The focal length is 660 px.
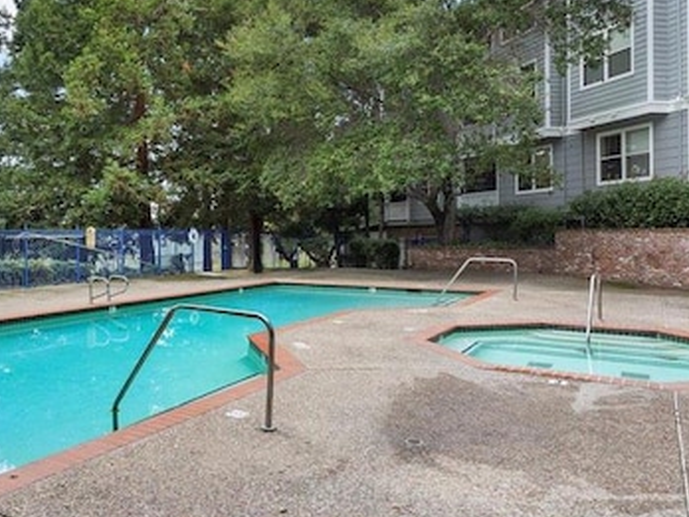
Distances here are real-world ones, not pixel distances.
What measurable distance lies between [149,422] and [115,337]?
6.47 m

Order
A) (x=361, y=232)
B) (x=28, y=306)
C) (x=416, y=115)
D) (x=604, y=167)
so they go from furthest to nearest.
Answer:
(x=361, y=232) → (x=604, y=167) → (x=416, y=115) → (x=28, y=306)

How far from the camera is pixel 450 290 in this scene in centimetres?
1533

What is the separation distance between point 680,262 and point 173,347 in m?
11.3

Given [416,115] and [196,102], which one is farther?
[196,102]

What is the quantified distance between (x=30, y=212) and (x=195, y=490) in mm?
20477

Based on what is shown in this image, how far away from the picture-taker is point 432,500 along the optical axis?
138 inches

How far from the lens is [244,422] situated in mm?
4655

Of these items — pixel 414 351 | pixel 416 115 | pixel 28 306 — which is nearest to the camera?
pixel 414 351

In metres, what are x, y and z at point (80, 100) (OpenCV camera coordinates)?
(-7.97, -4.80, 18.89)

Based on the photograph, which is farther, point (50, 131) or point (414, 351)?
point (50, 131)

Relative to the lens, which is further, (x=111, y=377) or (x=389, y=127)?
(x=389, y=127)

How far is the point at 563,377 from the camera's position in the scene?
6438mm

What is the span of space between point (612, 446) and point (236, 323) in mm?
8480

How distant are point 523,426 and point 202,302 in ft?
33.8

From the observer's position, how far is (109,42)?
772 inches

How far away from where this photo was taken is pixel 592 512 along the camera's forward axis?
11.4 feet

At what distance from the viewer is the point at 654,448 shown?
4.49 metres

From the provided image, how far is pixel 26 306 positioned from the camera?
1210 cm

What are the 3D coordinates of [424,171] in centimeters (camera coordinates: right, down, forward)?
(178, -204, 1579)

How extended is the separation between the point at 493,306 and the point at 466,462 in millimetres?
8276

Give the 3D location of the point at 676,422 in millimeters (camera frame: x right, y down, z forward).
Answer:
(2250, 1128, 5080)

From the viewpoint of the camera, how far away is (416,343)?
812 cm
